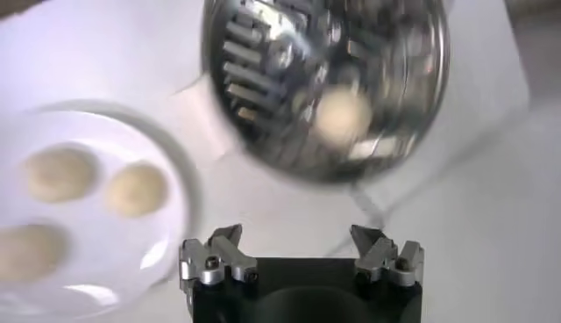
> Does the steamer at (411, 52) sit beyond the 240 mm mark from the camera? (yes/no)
Yes
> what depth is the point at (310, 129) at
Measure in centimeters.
38.4 cm
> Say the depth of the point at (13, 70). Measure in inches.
16.1 in
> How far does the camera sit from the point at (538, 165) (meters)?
0.706 m
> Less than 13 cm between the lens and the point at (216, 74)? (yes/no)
No
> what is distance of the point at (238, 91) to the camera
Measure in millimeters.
356 mm
